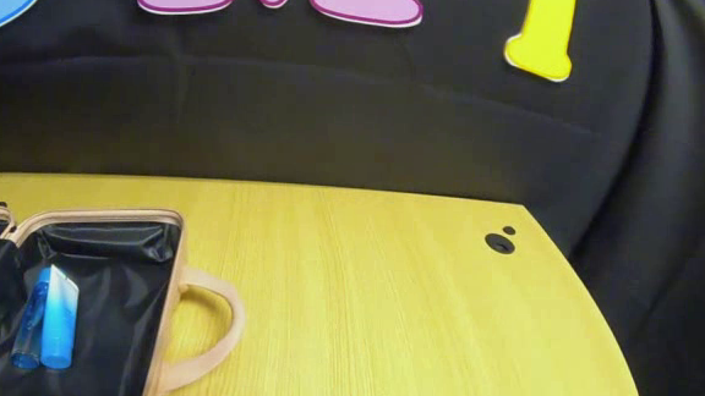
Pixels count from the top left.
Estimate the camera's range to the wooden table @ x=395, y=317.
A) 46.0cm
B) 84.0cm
A) 46.0cm
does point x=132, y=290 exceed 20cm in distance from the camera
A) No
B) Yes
B) Yes
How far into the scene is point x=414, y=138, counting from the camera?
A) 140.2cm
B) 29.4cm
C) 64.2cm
C) 64.2cm
